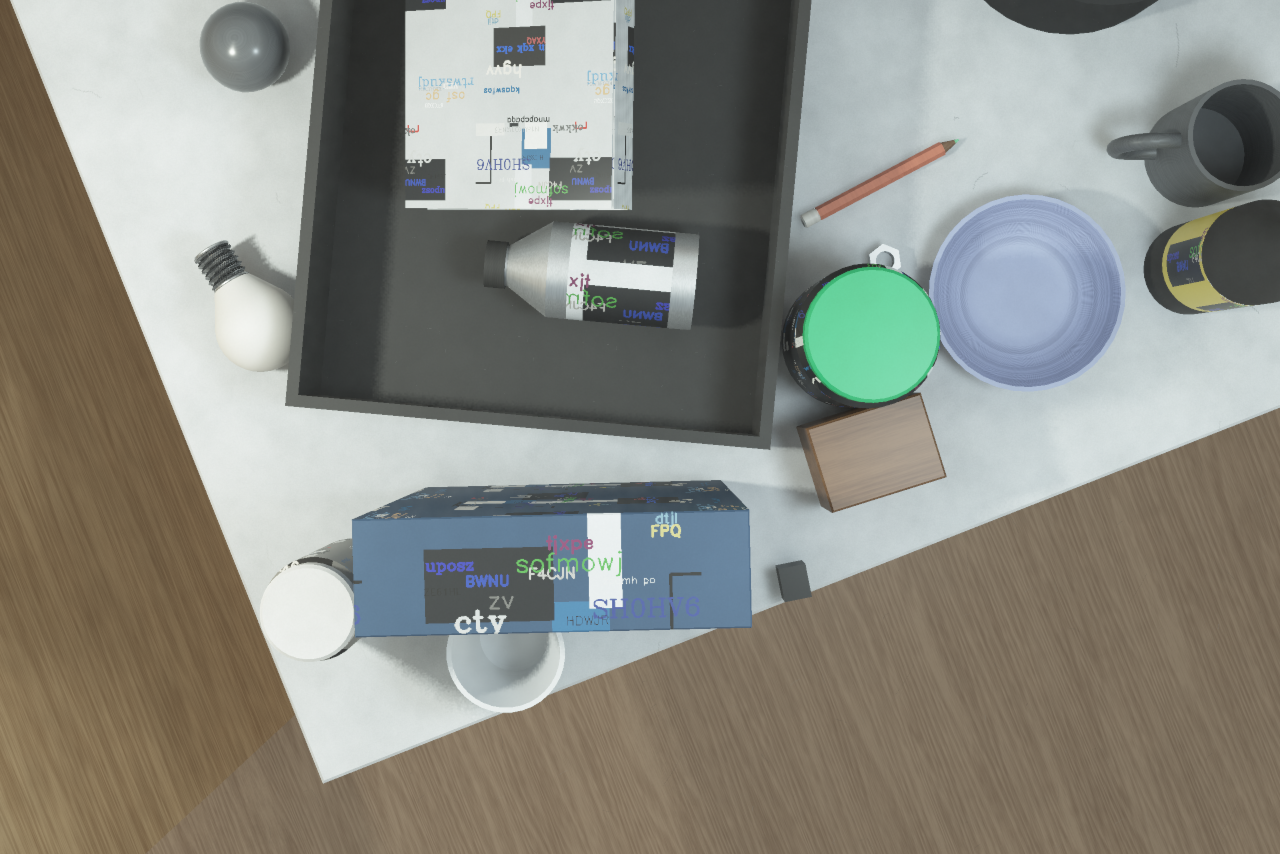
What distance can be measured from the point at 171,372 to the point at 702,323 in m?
0.352

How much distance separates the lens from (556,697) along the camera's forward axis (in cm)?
188.3

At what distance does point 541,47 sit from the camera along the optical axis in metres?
0.990

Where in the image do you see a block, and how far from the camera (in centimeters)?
[871,453], 104.6 centimeters

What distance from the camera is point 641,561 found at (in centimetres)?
82.5

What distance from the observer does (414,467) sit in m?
1.115

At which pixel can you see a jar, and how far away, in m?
[861, 337], 0.988 m

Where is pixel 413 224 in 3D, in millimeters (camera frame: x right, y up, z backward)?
(-149, 133, -1109)

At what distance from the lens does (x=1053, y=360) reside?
110.1 centimetres

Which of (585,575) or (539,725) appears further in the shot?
(539,725)

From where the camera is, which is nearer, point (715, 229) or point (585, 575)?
point (585, 575)

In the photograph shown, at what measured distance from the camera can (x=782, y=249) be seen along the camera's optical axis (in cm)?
103.7

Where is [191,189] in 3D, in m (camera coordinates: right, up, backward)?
(-0.295, 0.156, -1.111)

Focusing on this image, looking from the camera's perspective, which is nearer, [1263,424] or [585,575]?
[585,575]

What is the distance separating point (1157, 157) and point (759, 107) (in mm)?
258

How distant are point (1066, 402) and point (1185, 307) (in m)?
0.097

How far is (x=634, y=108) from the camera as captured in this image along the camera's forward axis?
1.107 m

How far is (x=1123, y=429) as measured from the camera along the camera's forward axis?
3.656ft

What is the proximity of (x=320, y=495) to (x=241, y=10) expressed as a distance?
314mm
